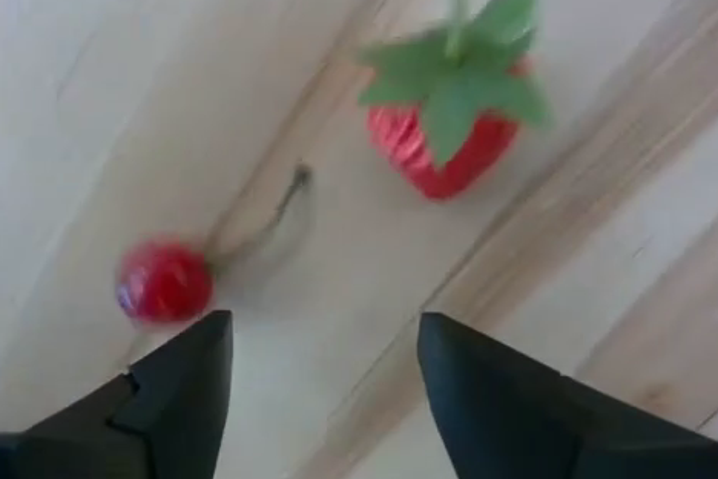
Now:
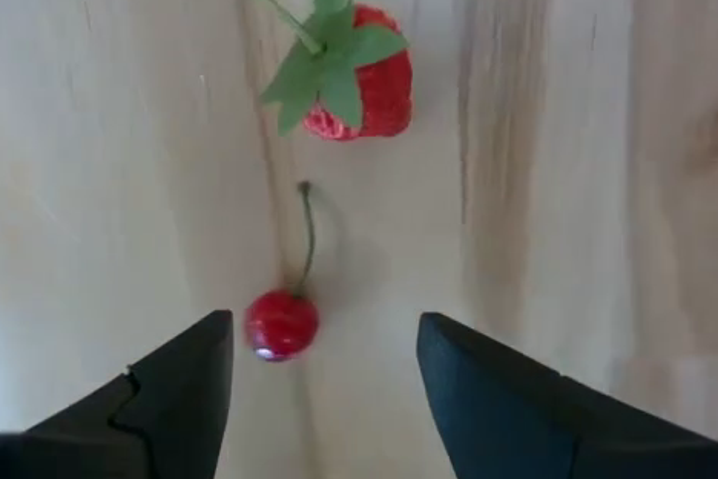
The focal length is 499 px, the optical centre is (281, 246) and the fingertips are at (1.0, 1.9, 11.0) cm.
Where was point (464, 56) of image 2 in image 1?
[537, 179]
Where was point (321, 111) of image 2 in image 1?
[409, 116]
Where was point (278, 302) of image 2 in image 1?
[187, 260]
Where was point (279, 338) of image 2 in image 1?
[157, 296]
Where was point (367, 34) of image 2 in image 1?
[512, 85]
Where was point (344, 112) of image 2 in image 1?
[433, 137]
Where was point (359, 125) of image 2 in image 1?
[442, 160]
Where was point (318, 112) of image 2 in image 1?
[404, 115]
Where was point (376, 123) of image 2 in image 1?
[441, 174]
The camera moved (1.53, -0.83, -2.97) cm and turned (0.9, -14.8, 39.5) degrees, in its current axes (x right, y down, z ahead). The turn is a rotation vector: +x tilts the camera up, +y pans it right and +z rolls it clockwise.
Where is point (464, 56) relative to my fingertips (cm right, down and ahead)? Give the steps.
In image 1: (537, 179)
Lens distortion: small
Without the rotation = (537, 179) rotated by (-0.9, 14.8, -39.5) degrees = (591, -42)
Parallax in x = 591 − 464 = 127 px
Pixels from centre = 591 − 281 = 310 px
Depth = (focal length × move right − pixels from centre × move ahead) ÷ parallax = (499 × 1.53 − 310 × (-2.97)) ÷ 127 = (763.47 − (-920.7)) ÷ 127 = 1684.17 ÷ 127 = 13.3 cm
Right of the camera = (x − centre x) × depth ÷ focal length = (464 − 281) × 13.3 ÷ 499 = 4.9 cm
Down from the camera = (y − centre y) × depth ÷ focal length = (56 − 246) × 13.3 ÷ 499 = -5.1 cm
Offset = (right, down, depth) − fingertips = (4.9, -5.1, 13.3) − (1.0, 1.9, 11.0) = (3.9, -7.0, 2.3) cm
Would the fingertips close on that exact spot? no
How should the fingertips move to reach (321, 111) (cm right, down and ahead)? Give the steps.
In image 1: (409, 116)
Lens distortion: small
Without the rotation = (409, 116) rotated by (-0.9, 14.8, -39.5) degrees = (424, 14)
Parallax in x = 424 − 321 = 103 px
Pixels from centre = 424 − 281 = 143 px
Depth = (focal length × move right − pixels from centre × move ahead) ÷ parallax = (499 × 1.53 − 143 × (-2.97)) ÷ 103 = (763.47 − (-424.71)) ÷ 103 = 1188.18 ÷ 103 = 11.5 cm
Right of the camera = (x − centre x) × depth ÷ focal length = (321 − 281) × 11.5 ÷ 499 = 0.9 cm
Down from the camera = (y − centre y) × depth ÷ focal length = (111 − 246) × 11.5 ÷ 499 = -3.1 cm
Offset = (right, down, depth) − fingertips = (0.9, -3.1, 11.5) − (1.0, 1.9, 11.0) = (-0.1, -5.0, 0.5) cm
Would the fingertips close on that exact spot? no
